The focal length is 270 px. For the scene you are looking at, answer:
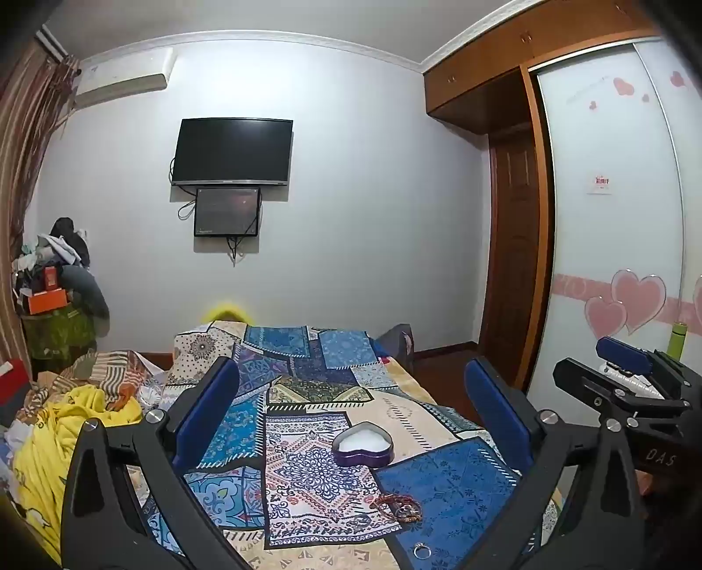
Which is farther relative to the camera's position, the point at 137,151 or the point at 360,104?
the point at 360,104

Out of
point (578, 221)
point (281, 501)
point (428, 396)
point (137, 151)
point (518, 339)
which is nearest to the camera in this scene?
point (281, 501)

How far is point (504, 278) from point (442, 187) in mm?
915

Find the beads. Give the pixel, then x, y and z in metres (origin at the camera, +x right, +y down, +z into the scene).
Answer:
(399, 508), at (0.065, 0.305, 0.265)

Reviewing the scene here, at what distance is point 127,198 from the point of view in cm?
121.5

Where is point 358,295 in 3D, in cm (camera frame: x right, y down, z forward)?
(4.6, 8.7, 187.9)

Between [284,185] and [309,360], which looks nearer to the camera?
[309,360]

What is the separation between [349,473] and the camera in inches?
13.82

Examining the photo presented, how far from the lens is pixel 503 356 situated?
1.975 meters

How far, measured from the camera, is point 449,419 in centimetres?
48.7

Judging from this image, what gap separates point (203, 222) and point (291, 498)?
149.2cm

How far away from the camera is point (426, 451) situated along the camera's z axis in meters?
0.380

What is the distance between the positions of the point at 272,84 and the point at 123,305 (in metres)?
1.784

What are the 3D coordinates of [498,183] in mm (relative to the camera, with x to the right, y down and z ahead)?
(1291, -870, 2015)

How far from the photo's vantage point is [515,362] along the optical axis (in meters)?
1.831

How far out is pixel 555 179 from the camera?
0.987 metres

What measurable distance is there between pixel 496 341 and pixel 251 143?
2.403 metres

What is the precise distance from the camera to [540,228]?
1.066 metres
